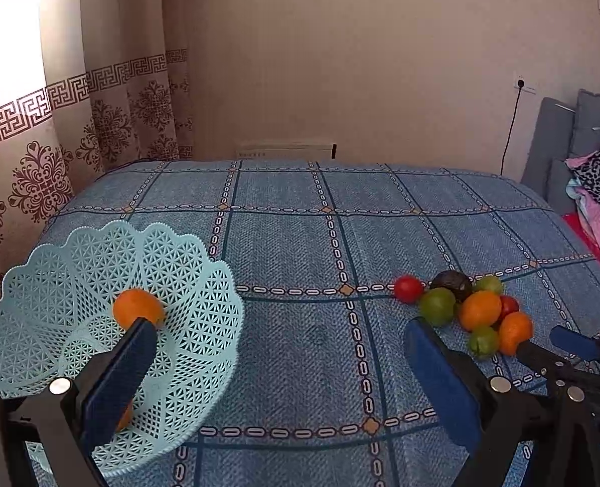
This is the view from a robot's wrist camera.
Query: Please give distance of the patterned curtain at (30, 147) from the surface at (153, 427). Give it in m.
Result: Roughly 0.404 m.
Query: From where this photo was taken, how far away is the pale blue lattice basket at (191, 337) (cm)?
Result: 21.9 cm or so.
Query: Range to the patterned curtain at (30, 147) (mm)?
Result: I'd say 294 mm.
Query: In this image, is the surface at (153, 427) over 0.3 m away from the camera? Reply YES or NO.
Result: NO.
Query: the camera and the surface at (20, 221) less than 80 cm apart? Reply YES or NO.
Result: YES.
